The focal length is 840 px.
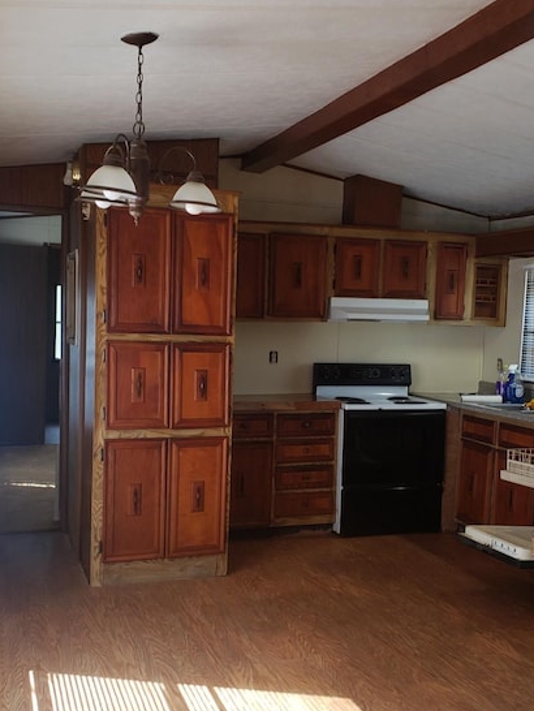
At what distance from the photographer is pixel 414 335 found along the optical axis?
21.2 feet

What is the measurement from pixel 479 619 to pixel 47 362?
21.8 ft

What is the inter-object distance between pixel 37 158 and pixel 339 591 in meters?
3.07

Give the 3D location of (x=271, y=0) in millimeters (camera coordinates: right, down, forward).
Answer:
(17, -1117, 2690)

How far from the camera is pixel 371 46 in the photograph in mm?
3284

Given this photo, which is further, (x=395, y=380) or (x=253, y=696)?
(x=395, y=380)

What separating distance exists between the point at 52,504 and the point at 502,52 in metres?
4.87

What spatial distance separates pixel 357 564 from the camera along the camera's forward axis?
5077 mm

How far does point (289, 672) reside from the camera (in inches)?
138

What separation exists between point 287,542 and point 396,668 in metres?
2.08

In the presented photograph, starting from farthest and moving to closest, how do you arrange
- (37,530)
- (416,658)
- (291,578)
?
(37,530) → (291,578) → (416,658)

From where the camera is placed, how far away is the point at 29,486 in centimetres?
718

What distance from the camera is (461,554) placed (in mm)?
5335

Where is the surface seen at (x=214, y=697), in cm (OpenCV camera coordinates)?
(-21, 134, 327)

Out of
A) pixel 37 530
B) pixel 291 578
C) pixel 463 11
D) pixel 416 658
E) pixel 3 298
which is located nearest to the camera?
pixel 463 11

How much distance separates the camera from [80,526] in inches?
199

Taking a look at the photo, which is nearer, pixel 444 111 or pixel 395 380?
pixel 444 111

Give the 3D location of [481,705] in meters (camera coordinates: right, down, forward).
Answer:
(0.83, 1.36, 3.19)

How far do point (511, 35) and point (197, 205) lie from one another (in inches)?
57.3

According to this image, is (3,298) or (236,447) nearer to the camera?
(236,447)

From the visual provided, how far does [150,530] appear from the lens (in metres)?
4.70

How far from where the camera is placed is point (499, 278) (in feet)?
20.5

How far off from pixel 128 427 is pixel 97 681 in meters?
1.52
